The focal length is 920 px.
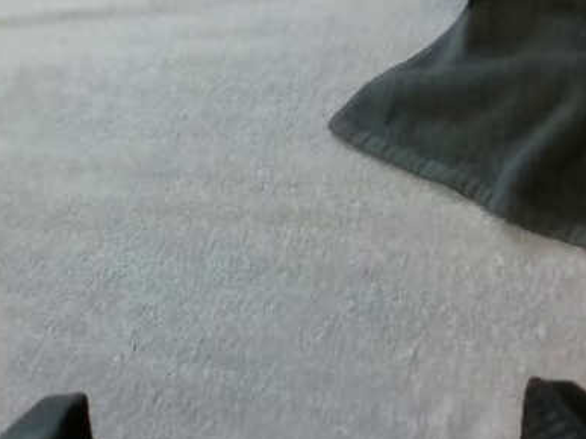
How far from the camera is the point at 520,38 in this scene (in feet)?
1.753

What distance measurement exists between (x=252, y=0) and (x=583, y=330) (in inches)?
13.91

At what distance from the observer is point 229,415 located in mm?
480

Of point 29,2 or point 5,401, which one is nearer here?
point 5,401

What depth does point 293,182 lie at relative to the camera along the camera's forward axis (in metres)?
0.563

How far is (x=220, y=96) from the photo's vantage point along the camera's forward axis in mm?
634

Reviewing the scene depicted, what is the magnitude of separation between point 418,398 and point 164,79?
1.083 ft

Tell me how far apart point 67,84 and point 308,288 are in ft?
1.012

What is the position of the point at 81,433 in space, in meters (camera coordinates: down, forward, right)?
(0.025, 0.107, -0.025)

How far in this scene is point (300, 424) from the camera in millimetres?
460

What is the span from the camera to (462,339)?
0.456 meters

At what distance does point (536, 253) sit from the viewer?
0.473 metres

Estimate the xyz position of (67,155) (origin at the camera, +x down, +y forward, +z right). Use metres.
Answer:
(-0.047, 0.666, -0.164)

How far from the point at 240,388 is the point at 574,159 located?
215 millimetres

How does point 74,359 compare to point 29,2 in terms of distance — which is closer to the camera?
point 74,359

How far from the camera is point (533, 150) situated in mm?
490

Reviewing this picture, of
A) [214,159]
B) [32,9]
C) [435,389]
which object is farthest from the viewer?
[32,9]

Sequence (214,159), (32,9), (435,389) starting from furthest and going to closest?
(32,9)
(214,159)
(435,389)

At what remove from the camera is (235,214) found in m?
0.567

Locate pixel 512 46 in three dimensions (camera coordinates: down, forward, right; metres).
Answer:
(-0.099, 0.536, 0.125)

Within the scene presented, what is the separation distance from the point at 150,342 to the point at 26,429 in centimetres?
43.7

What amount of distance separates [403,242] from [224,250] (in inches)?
4.40
